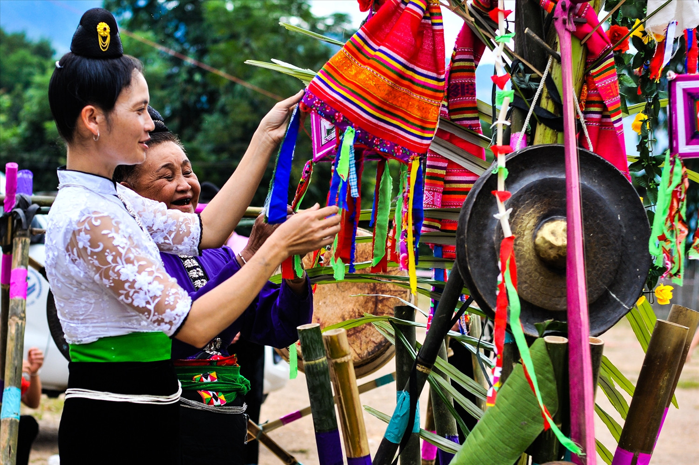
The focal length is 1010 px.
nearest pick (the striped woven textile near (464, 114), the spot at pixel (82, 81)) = The spot at pixel (82, 81)
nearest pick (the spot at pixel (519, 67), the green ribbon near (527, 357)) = The green ribbon near (527, 357)
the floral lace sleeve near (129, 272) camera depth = 2.41 m
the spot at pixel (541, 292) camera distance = 2.41 m
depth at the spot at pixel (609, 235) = 2.43 m
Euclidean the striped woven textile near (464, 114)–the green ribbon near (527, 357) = 0.89 m
